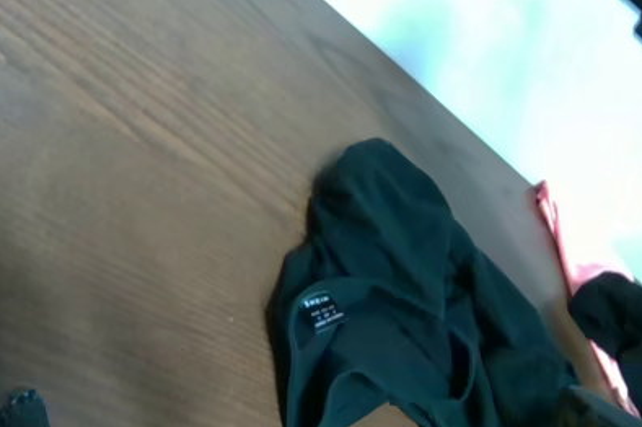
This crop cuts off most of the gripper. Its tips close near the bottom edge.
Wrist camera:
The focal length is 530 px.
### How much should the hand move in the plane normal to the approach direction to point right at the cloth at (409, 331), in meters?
It's 0.080 meters right and 0.143 meters down.

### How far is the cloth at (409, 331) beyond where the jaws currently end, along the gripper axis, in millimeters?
The cloth at (409, 331): 212 millimeters.

